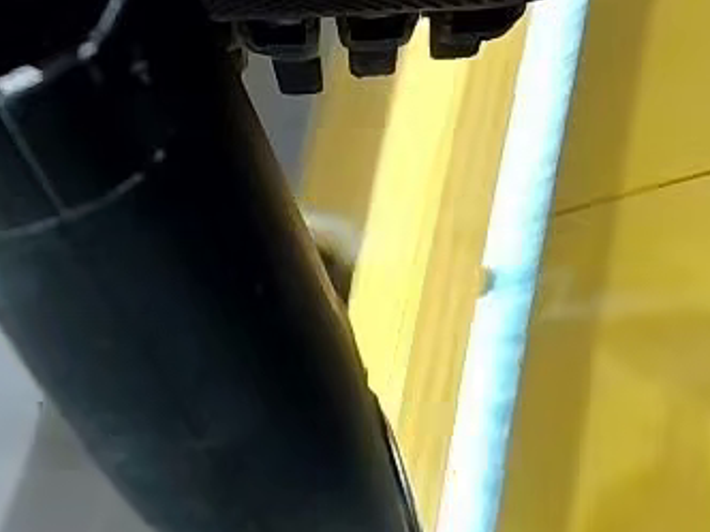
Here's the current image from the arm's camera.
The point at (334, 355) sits 7.9 centimetres from the camera.
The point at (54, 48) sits 4.8 centimetres from the camera.
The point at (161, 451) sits 6.8 centimetres from the camera.
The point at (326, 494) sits 8.2 centimetres from the camera.
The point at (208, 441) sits 6.9 centimetres from the camera.
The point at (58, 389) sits 6.5 centimetres from the camera.
